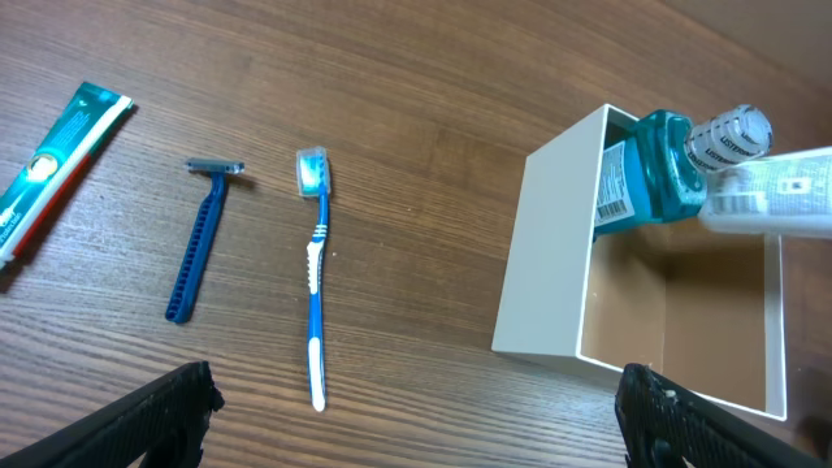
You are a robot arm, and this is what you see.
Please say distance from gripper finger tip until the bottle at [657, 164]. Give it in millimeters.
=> around 255 mm
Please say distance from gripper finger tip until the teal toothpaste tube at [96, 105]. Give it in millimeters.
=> around 305 mm
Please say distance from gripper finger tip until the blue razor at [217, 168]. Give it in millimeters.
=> around 252 mm
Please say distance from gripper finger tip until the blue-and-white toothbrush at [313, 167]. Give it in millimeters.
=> around 245 mm
